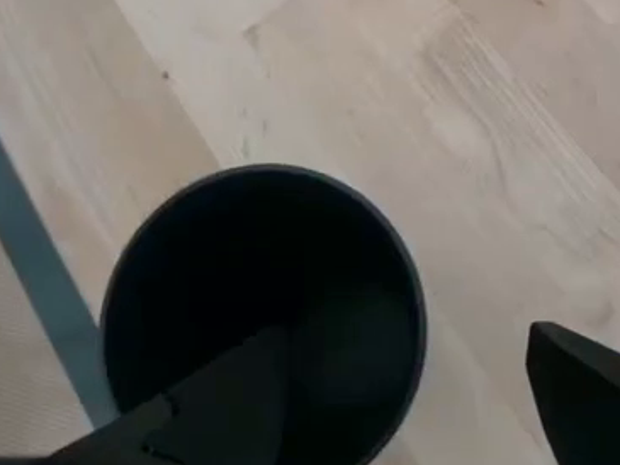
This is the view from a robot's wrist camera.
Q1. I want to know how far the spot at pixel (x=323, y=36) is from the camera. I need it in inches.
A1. 11.1 in

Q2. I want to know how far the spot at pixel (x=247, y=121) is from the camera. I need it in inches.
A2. 11.1 in

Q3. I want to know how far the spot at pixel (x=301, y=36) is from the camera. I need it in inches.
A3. 11.3 in

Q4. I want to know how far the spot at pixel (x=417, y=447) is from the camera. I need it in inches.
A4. 9.1 in

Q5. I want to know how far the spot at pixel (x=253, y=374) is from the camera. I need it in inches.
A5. 3.2 in

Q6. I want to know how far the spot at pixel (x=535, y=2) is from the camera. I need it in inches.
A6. 10.2 in

